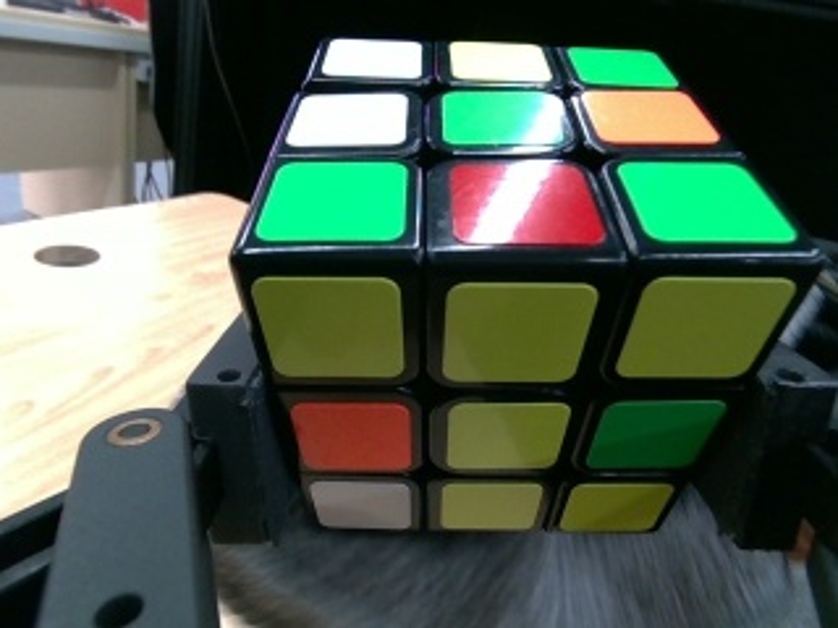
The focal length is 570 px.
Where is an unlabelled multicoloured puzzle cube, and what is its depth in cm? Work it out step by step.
Location: (496, 291)
Edge pixels: (239, 285), (810, 285)
Apparent size = 810 - 239 = 571 px
Physical size ≈ 6.5 cm
Distance from the camera = focal length * physical size / apparent size = 570 * 6.5 / 571 = 6.5 cm
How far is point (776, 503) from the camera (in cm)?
7.7
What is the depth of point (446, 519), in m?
0.097
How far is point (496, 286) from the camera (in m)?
0.065
